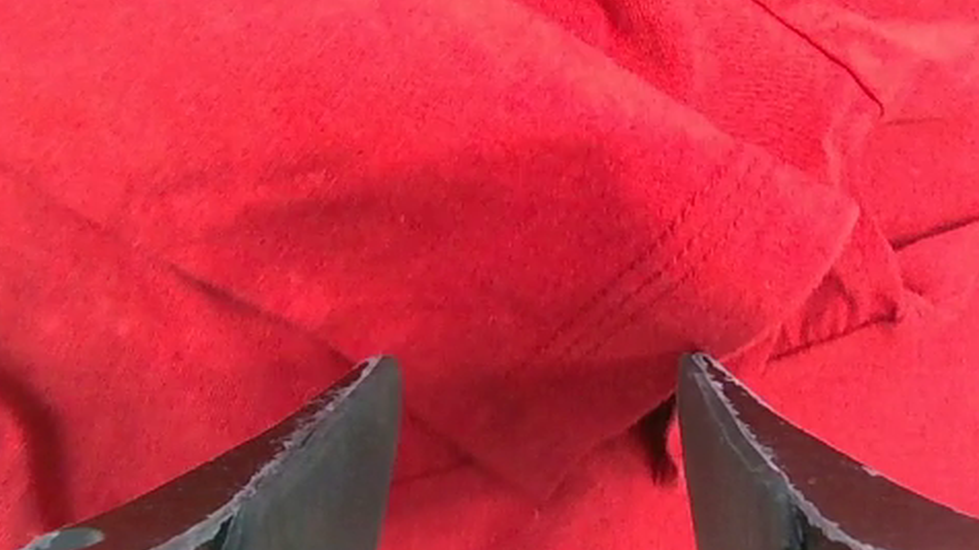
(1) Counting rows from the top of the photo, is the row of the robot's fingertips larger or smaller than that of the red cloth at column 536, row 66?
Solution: larger
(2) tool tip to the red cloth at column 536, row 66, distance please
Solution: 5.5 centimetres
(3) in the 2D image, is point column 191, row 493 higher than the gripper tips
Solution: no
